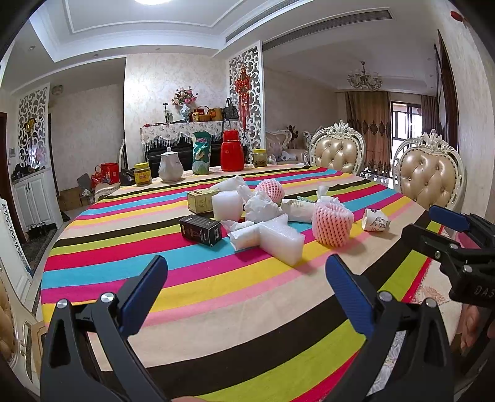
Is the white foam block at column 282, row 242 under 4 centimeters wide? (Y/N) N
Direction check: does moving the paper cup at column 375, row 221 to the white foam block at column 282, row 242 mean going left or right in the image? left
